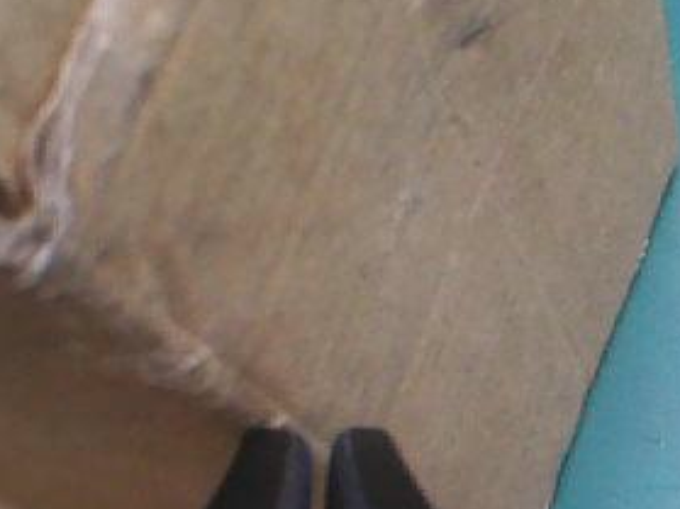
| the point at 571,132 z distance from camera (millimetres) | 185 |
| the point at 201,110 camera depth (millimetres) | 100 |
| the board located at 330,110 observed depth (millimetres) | 118 |
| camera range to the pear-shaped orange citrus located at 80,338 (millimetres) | No pear-shaped orange citrus visible |
